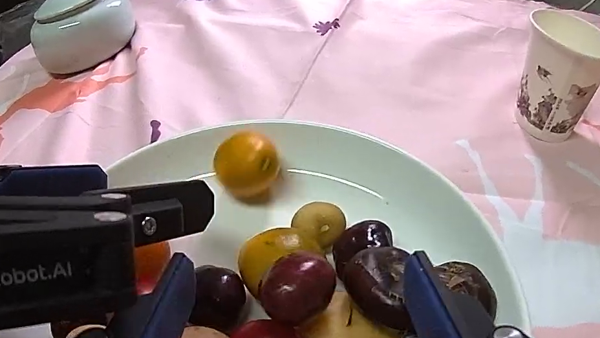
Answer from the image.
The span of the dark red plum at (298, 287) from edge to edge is 29 mm.
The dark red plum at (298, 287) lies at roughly 133 mm from the camera.
